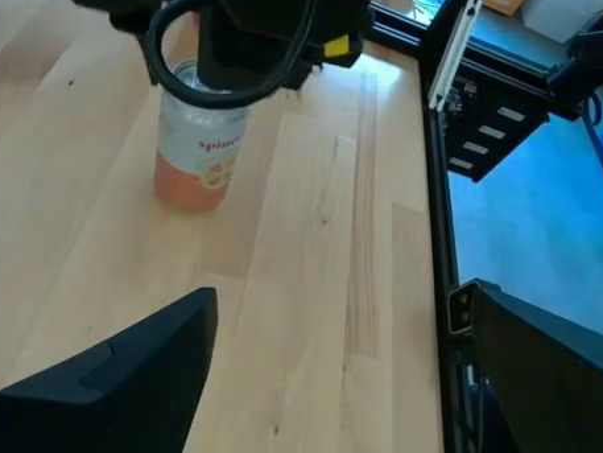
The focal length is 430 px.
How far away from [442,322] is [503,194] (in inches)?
67.39

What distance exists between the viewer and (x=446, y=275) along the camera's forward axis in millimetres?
442

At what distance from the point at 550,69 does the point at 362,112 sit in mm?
404

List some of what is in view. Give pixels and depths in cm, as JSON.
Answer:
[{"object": "can", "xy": [198, 147], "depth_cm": 31.9}]

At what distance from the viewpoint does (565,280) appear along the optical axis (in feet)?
5.758

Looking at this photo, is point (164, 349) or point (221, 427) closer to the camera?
point (164, 349)

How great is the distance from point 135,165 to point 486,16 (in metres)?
3.326

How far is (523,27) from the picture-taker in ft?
10.270

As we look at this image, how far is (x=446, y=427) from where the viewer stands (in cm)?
36.2

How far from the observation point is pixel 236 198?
0.411m

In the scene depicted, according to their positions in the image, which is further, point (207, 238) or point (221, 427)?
point (207, 238)

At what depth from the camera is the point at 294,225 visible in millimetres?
417

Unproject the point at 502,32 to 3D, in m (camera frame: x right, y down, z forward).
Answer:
(1.397, -1.352, 2.968)

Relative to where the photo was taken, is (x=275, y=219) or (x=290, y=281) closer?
(x=290, y=281)

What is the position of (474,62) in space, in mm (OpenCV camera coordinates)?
(271, -256, 668)

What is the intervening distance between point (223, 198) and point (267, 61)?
186 millimetres

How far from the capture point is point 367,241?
17.19 inches

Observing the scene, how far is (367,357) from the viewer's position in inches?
14.53
